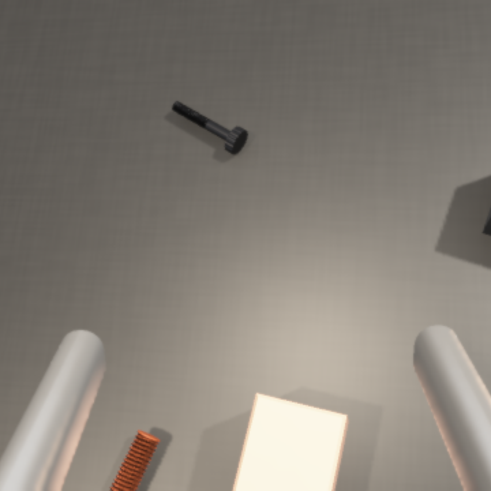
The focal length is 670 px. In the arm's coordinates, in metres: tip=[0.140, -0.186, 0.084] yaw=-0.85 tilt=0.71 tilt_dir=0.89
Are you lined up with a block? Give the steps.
Block: at (291, 448)
Where the gripper would land if lowered straight down: (319, 417)
Error right in the picture ≈ -0.012 m
Error up in the picture ≈ -0.011 m
Picture right, in the arm's axes = (cos(yaw), sin(yaw)) = (cos(-0.85), sin(-0.85)) = (0.660, -0.751)
Picture up, in the arm's axes = (-sin(yaw), cos(yaw)) = (0.751, 0.660)
Move = error right * picture right + error up * picture up = -0.012 * (0.660, -0.751) + (-0.011) * (0.751, 0.660) = (-0.016, 0.002) m
Goal = tip + move = (0.140, -0.186) + (-0.016, 0.002) = (0.124, -0.184) m
Distance to move = sqrt((-0.016)^2 + 0.002^2) = 0.016 m
Lined up (within 0.02 m)? 0.016 < 0.02, so yes
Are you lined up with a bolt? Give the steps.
Bolt: at (135, 463)
Where the gripper would land if lowered straight down: (319, 417)
Error right in the picture ≈ -0.085 m
Error up in the picture ≈ -0.015 m
Picture right, in the arm's axes = (cos(yaw), sin(yaw)) = (cos(-0.85), sin(-0.85)) = (0.660, -0.751)
Picture up, in the arm's axes = (-sin(yaw), cos(yaw)) = (0.751, 0.660)
Move = error right * picture right + error up * picture up = -0.085 * (0.660, -0.751) + (-0.015) * (0.751, 0.660) = (-0.067, 0.054) m
Goal = tip + move = (0.140, -0.186) + (-0.067, 0.054) = (0.073, -0.132) m
Distance to move = sqrt((-0.067)^2 + 0.054^2) = 0.086 m
Lined up (within 0.02 m)? 0.086 >= 0.02, so no
